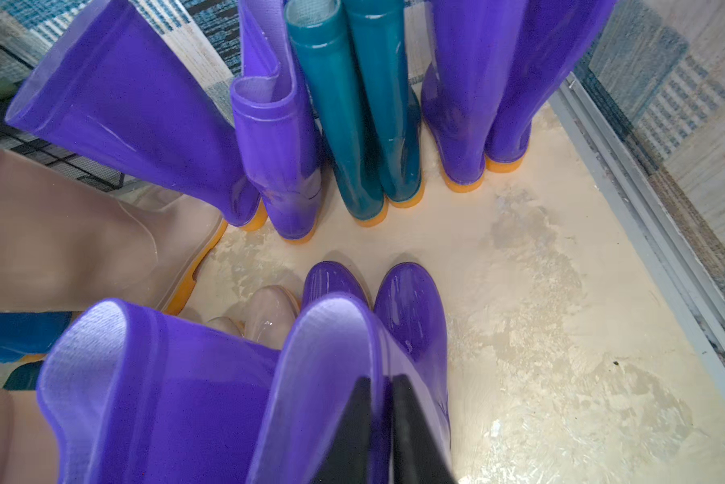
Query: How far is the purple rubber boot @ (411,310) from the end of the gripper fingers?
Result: 22.7 centimeters
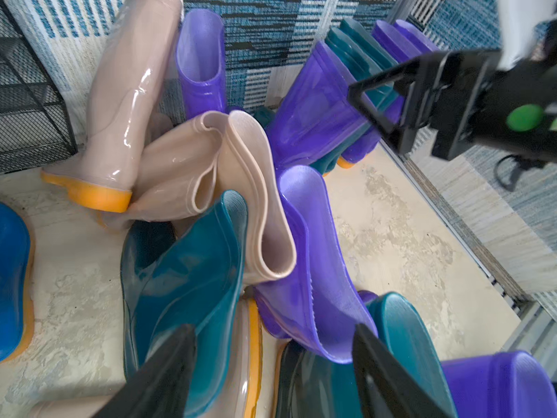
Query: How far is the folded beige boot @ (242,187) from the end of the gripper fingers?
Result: 16.8 centimeters
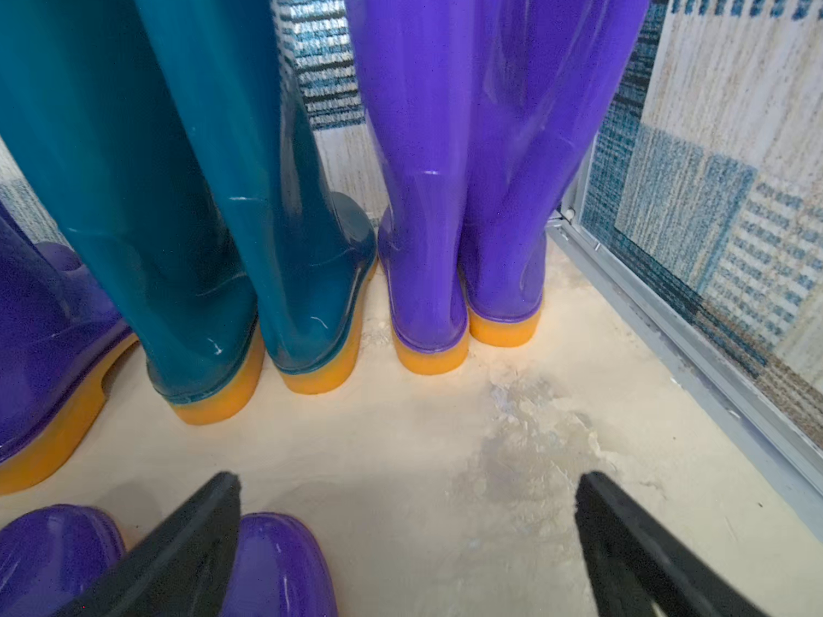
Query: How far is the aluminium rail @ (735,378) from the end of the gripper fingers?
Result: 32.0 centimeters
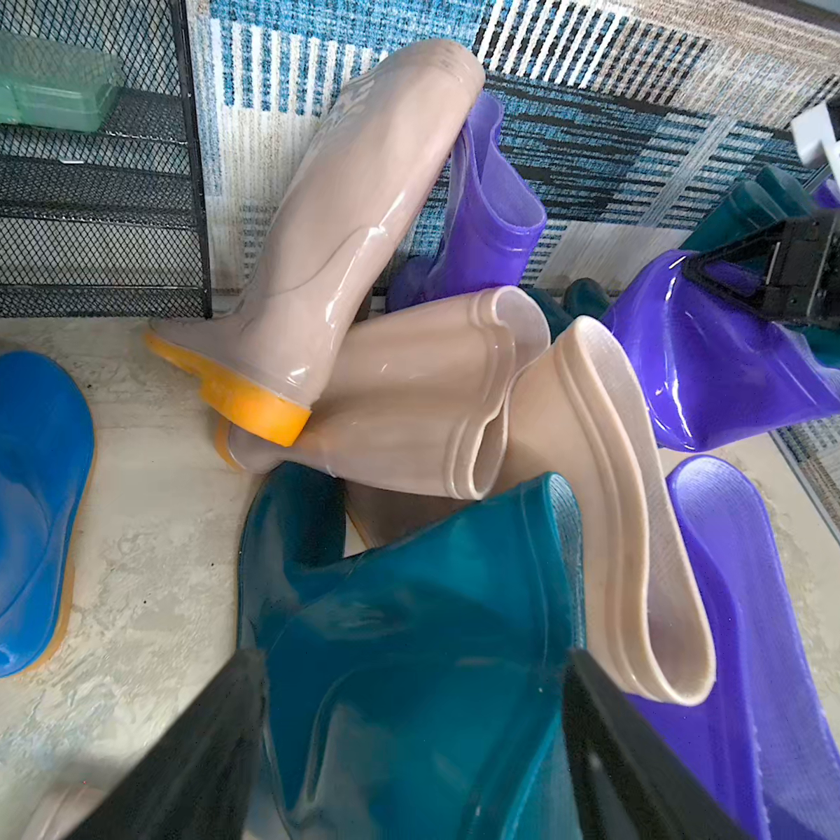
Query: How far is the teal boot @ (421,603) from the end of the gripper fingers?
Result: 16.2 centimeters
